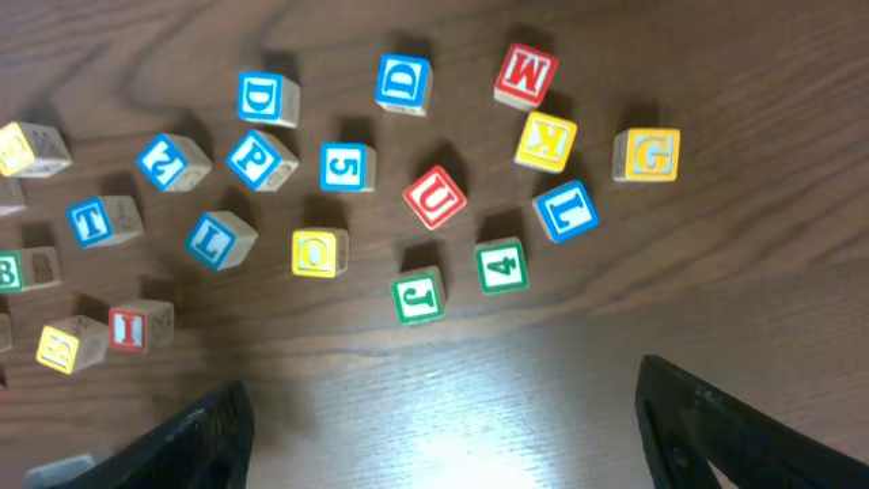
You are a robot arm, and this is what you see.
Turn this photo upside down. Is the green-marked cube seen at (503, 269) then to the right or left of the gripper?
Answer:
Left.
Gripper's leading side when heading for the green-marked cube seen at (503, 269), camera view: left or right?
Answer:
Right.
